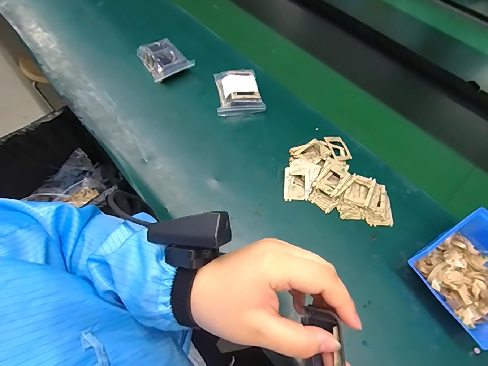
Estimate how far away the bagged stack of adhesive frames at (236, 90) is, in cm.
50.8
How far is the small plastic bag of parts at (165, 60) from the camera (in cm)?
54.2
